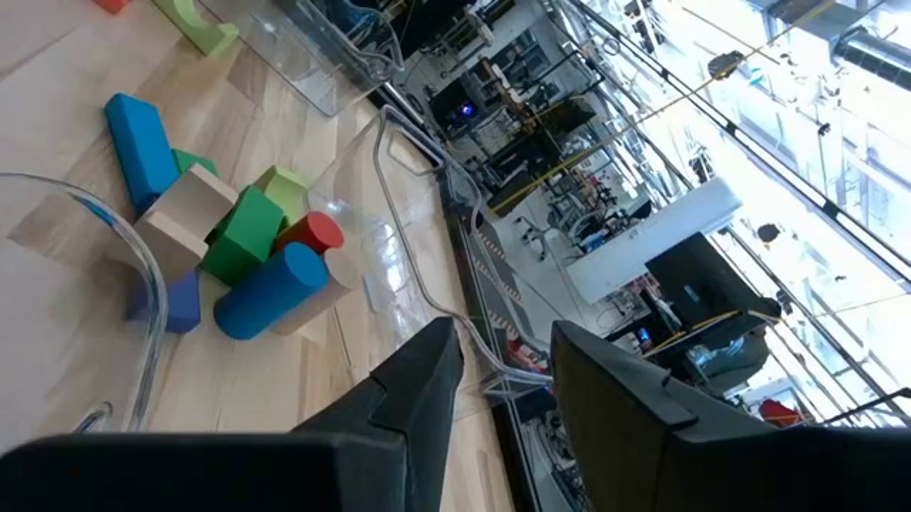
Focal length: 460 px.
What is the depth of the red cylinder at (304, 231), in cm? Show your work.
Physical size ≈ 3.6 cm
Endpoints: (283, 230), (341, 234)
Size in the image = √((341 - 283)² + (234 - 230)²) = 58 px
Distance = focal length × physical size / size in the image = 460 × 3.6 / 58 = 28.6 cm
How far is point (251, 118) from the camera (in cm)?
41.0
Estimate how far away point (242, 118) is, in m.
0.399
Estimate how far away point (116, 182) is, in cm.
25.3
